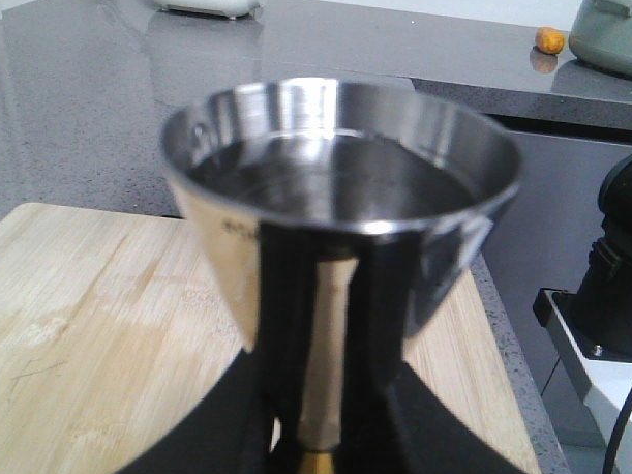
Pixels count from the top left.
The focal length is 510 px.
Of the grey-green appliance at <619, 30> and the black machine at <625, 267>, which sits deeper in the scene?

the grey-green appliance

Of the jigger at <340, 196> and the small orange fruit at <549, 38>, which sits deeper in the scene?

the small orange fruit

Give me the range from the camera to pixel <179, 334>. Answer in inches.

9.5 inches

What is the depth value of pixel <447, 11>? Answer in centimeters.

120.9 centimeters

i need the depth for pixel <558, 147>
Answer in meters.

0.746 meters

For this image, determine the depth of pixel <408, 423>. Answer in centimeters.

7.4 centimeters

